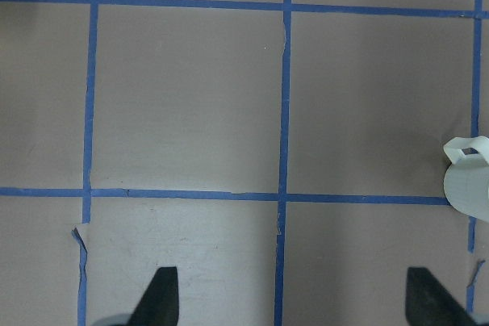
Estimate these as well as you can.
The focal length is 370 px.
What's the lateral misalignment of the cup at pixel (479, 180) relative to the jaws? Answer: Right: 0.218 m.
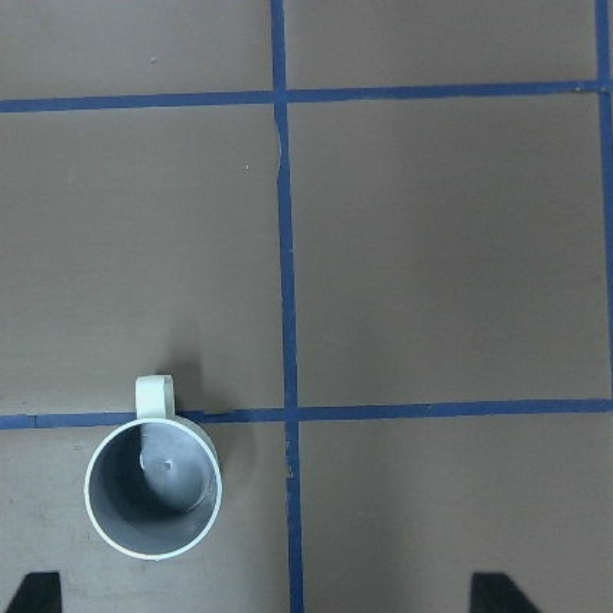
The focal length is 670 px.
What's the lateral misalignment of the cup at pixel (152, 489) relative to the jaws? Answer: Left: 0.057 m.
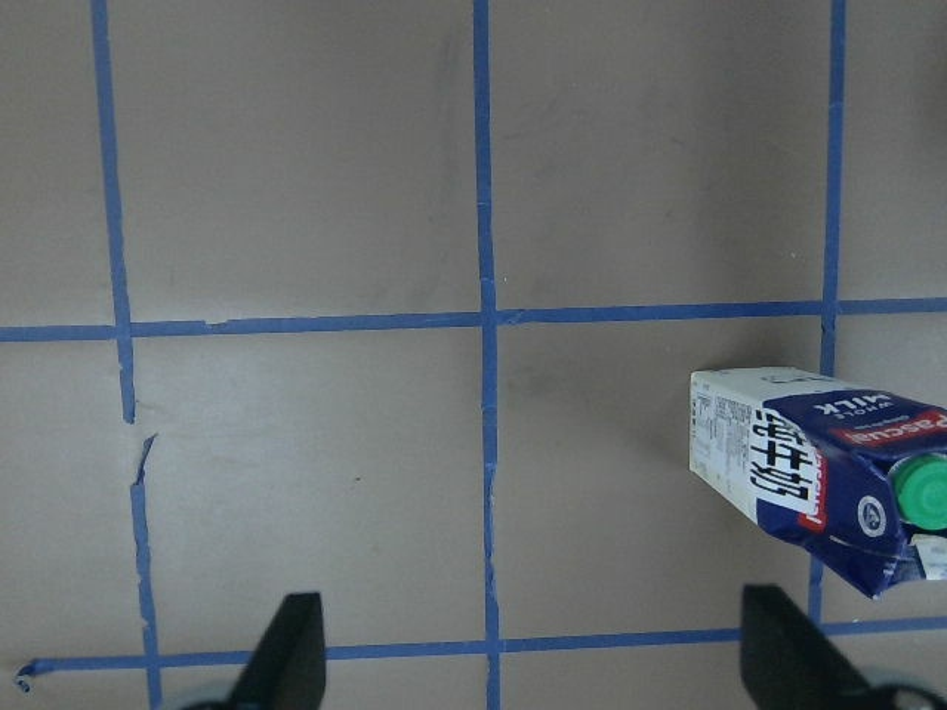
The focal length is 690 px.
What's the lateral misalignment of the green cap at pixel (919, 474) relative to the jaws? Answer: Right: 0.179 m.
